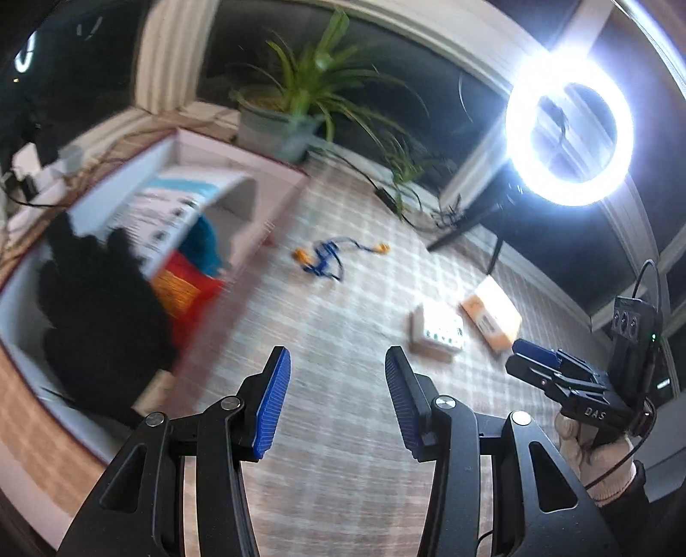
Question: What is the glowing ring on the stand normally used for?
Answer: It gives bright, even light for filming or taking photos.

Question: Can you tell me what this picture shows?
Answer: Gripper jaws reach over a checked tablecloth by dark windows, with an open box holding a black glove and other items, a potted plant, a lit ring light and a few small objects nearby.

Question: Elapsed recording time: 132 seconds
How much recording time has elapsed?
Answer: 132 seconds.

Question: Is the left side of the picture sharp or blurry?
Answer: Somewhat blurry.

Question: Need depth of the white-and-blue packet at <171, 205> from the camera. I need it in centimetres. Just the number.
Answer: 20.4

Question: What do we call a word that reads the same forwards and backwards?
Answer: It is called a palindrome.

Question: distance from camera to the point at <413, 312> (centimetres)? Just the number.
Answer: 35.2

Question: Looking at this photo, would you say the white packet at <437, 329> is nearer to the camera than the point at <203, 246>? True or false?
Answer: false

